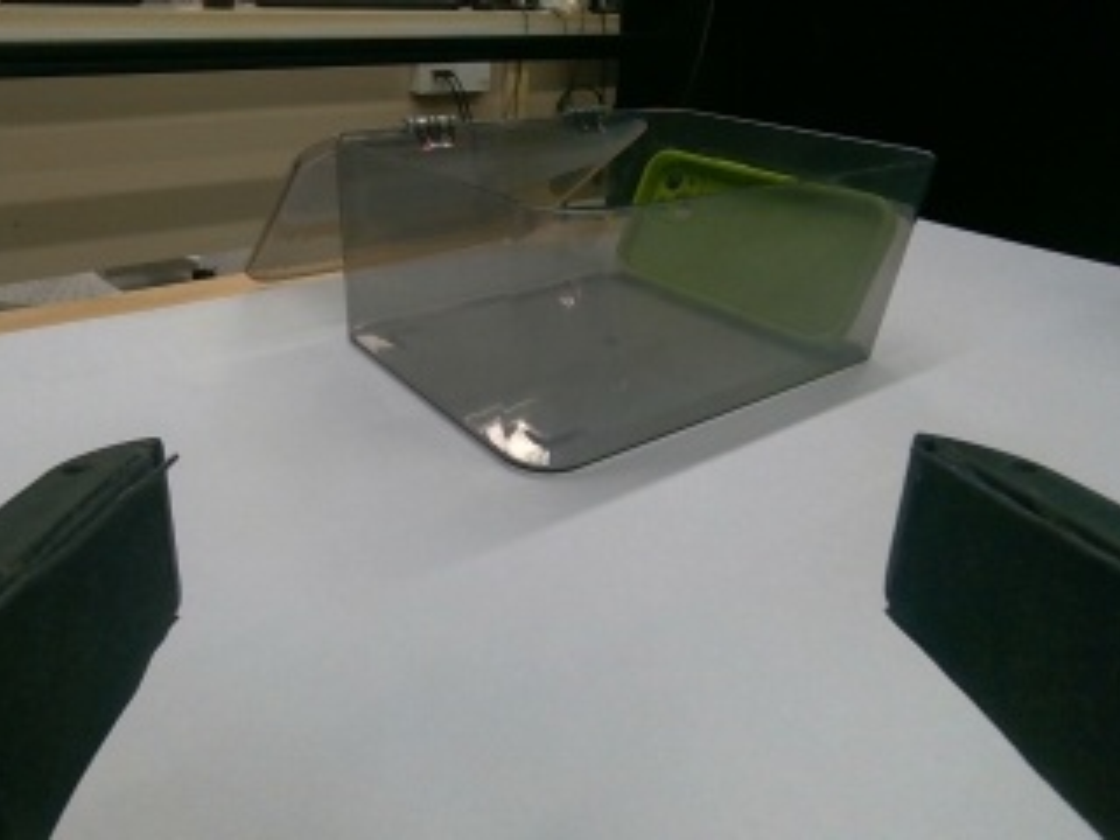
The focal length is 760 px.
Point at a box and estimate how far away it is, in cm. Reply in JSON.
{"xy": [621, 267], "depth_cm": 25.1}
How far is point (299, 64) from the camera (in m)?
1.08
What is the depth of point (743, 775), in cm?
17.3
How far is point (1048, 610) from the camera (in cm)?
7.0
